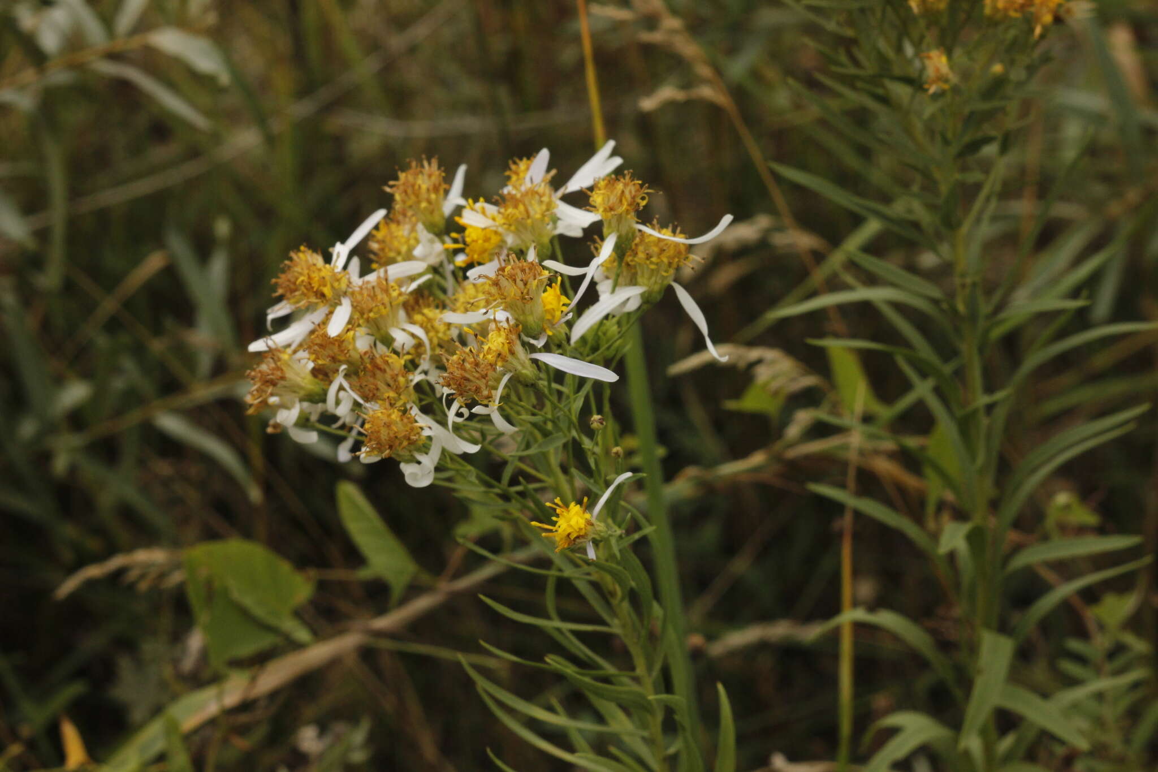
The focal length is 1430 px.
In this image, the depth of the tall green stalk at (x=660, y=526) is roughly 224 mm.
The green leaf at (x=900, y=632) is at a depth of 225 mm.
As the crow flies, the tall green stalk at (x=660, y=526) to the flower cluster at (x=459, y=313) is 55 mm.
In this image, the depth of the broad green leaf at (x=1069, y=549) is roughly 222 mm.
With the point at (x=378, y=439) set to zero depth, the point at (x=946, y=90) sits at 32 mm.
The camera sees the yellow disk floret at (x=422, y=193) at a depth of 202 mm.
Relative to the camera, the flower cluster at (x=459, y=313) sits at a depth of 191 mm.
